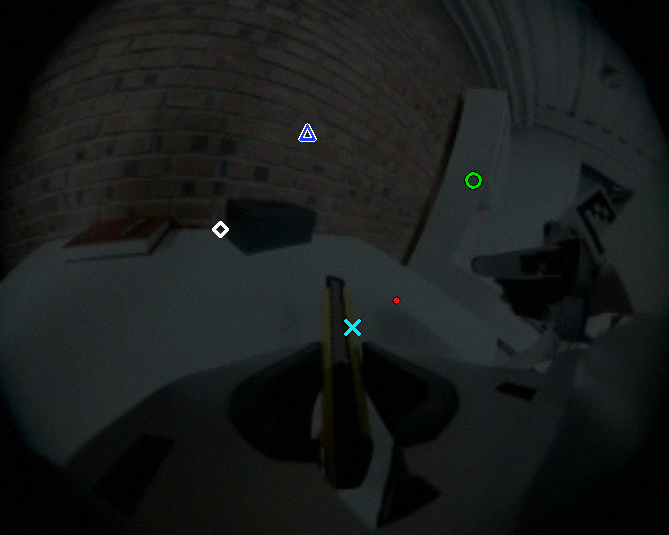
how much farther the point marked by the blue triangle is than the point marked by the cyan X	26cm
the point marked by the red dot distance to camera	31cm
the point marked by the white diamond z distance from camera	39cm
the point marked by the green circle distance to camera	62cm
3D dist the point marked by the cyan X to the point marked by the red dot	22cm
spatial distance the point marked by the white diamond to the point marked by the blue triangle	38cm
